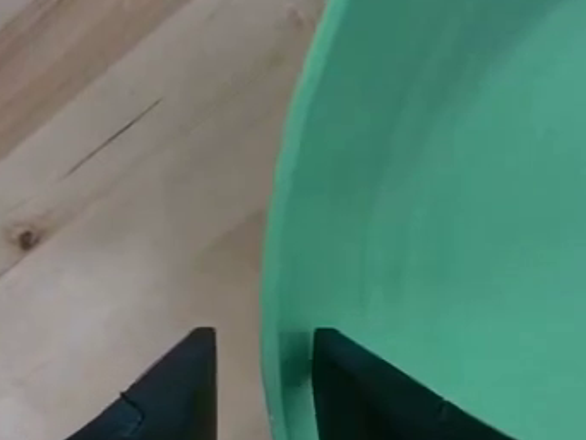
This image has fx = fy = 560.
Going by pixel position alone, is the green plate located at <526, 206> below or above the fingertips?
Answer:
above
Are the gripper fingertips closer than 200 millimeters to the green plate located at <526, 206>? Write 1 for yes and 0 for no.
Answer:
1
